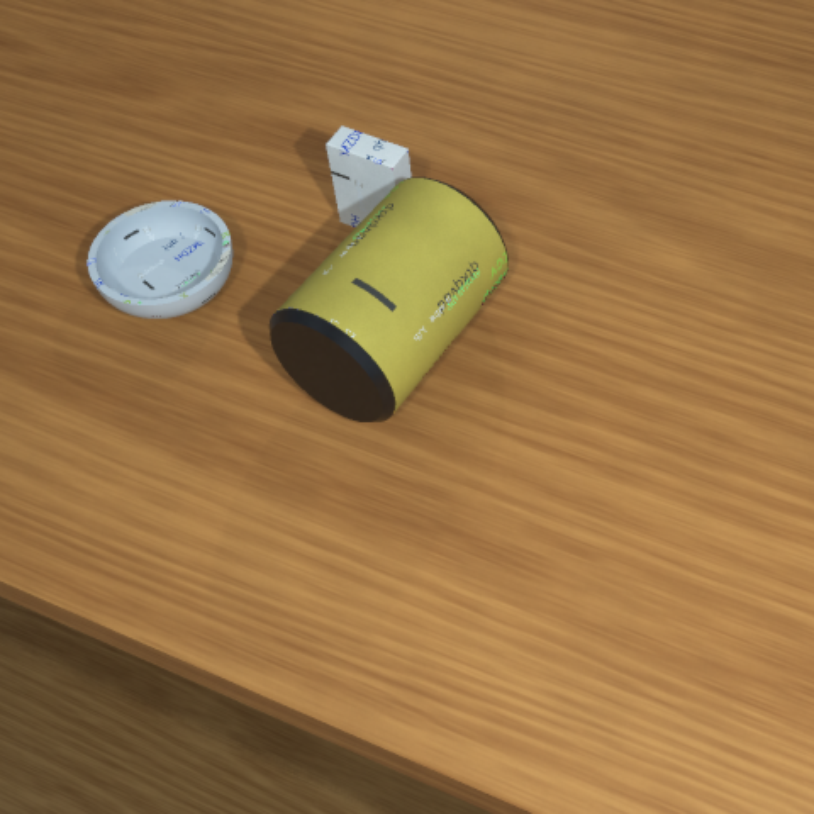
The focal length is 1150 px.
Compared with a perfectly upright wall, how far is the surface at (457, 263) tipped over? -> 41°
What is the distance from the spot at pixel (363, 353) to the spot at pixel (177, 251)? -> 178 mm
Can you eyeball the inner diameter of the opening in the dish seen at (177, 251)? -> 67 mm
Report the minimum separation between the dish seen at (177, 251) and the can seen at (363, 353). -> 60 mm
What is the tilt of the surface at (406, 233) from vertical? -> 86°
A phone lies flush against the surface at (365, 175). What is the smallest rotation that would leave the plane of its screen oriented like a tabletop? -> 90°
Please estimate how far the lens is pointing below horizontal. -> 54°
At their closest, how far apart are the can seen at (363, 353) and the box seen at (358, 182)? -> 7 mm
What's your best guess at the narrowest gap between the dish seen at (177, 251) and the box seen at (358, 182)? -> 62 mm
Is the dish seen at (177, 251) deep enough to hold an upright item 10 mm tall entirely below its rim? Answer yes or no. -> Yes
